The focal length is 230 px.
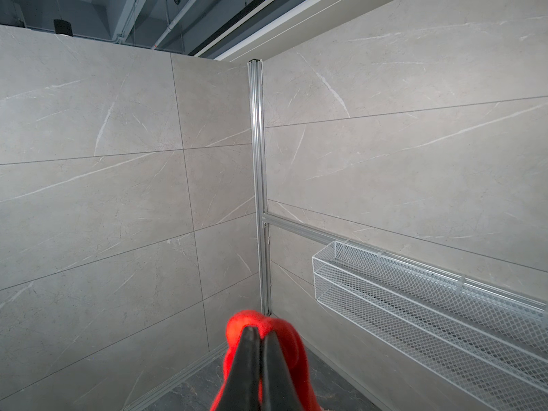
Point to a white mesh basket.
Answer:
(442,320)

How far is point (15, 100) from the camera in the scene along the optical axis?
44.9 cm

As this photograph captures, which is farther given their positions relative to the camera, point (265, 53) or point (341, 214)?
point (265, 53)

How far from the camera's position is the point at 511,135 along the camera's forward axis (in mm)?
396

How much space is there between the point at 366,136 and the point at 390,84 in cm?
11.0

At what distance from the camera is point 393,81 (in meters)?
0.504

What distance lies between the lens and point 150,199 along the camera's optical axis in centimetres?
65.6

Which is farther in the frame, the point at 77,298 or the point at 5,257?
the point at 77,298

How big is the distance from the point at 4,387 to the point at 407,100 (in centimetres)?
110.4

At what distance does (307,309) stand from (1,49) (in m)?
1.032

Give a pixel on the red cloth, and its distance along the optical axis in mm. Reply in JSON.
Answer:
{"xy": [285, 338], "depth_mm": 95}

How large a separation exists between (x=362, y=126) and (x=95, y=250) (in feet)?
2.460

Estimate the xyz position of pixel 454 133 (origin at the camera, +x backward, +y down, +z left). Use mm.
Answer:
(-447, -125, -332)

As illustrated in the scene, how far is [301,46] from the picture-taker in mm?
653

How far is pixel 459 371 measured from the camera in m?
0.454

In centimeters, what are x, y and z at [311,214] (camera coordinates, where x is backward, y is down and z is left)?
(-75.7, 2.9, -11.7)

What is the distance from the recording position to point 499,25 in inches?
15.13

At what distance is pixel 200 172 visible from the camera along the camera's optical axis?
742mm

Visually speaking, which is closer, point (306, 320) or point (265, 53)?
point (265, 53)
